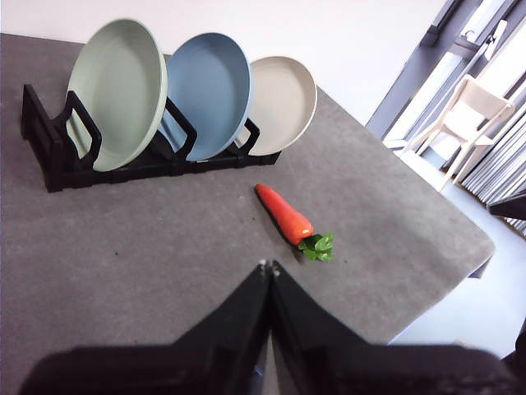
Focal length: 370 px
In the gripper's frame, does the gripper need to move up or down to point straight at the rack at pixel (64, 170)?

Down.

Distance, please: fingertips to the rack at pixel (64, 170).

16.6 in.

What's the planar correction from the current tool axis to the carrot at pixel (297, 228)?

Right by 1.7 in / down by 6.6 in.

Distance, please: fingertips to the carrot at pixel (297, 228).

17.0 in.

